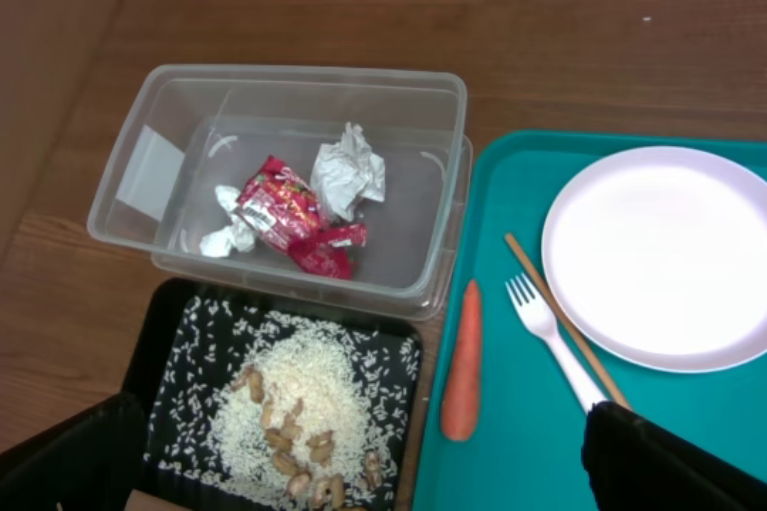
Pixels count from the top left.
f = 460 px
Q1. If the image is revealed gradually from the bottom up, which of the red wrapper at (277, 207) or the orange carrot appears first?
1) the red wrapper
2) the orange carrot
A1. 2

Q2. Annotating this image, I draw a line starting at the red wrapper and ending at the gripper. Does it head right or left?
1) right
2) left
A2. 1

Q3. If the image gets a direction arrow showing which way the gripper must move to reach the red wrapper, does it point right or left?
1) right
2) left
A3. 2

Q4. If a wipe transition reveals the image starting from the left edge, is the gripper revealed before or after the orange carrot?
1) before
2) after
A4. 1

